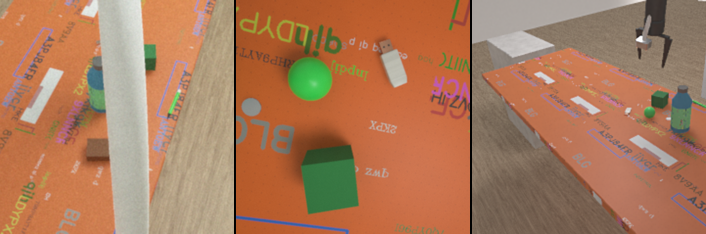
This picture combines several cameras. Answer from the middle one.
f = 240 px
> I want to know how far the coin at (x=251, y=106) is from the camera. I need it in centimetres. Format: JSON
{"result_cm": 24.1}
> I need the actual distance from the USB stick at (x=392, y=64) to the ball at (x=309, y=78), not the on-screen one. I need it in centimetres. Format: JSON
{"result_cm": 8.6}
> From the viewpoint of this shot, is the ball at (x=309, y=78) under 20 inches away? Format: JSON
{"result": true}
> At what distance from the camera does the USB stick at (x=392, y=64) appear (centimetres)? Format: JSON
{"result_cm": 23.7}
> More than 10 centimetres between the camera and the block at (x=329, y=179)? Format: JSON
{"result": true}
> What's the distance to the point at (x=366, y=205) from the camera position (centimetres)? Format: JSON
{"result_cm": 26.9}
